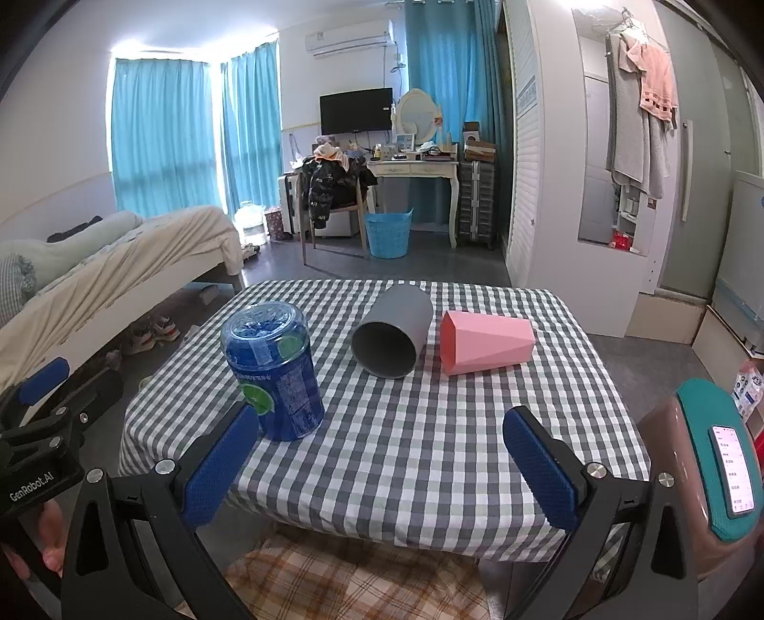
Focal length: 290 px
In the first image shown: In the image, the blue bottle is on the left.
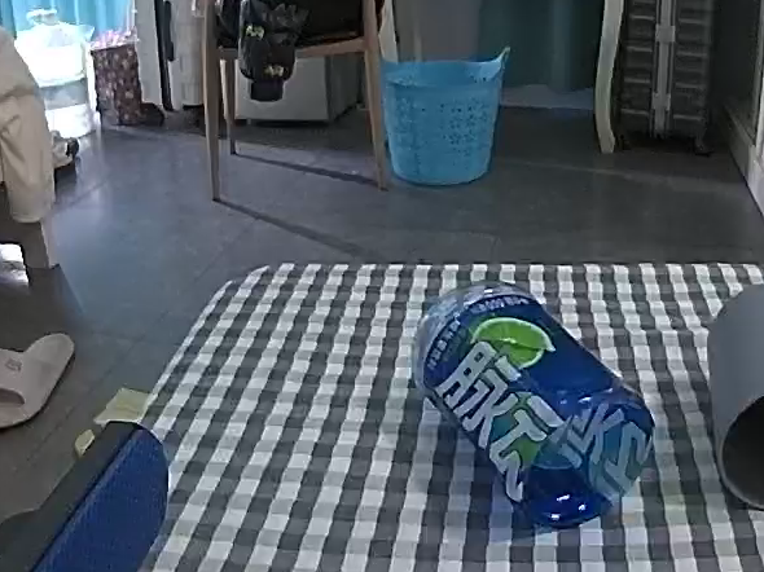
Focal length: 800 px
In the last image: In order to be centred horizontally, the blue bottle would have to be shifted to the left.
